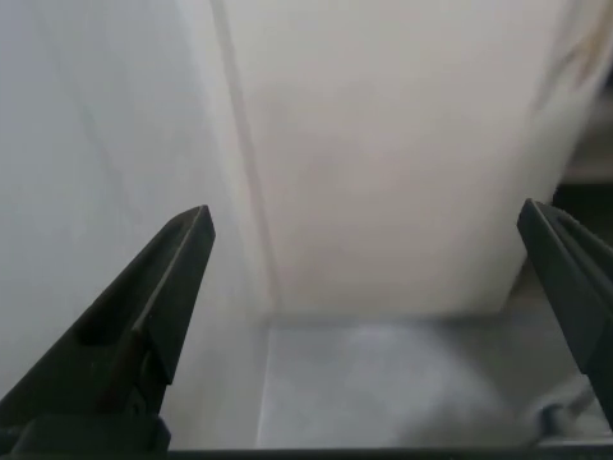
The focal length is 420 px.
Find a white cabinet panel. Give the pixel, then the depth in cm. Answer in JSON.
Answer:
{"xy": [391, 152], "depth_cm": 51.3}

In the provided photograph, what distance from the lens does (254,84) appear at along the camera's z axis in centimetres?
45.9

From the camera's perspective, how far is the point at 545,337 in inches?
29.93

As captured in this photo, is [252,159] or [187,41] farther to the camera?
[252,159]

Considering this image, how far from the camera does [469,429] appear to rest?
665mm

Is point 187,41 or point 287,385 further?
point 287,385

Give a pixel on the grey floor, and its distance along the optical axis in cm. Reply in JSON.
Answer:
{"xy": [402, 382], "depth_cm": 72.5}

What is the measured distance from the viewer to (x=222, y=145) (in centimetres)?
48.3

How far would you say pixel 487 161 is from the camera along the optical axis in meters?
0.514

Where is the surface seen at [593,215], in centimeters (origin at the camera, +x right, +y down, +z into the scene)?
(41.7, -2.2, 57.0)

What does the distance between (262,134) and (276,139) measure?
18mm

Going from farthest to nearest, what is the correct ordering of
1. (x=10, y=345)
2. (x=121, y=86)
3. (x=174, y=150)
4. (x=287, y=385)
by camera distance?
1. (x=287, y=385)
2. (x=174, y=150)
3. (x=121, y=86)
4. (x=10, y=345)

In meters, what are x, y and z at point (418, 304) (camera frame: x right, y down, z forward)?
(0.209, 0.140, 0.762)

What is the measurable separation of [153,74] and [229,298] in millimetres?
286

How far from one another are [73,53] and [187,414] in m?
0.326

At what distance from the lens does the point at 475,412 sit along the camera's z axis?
0.682m

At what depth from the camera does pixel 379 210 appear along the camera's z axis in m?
0.584

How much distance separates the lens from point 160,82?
325 mm

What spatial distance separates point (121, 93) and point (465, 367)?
702 millimetres
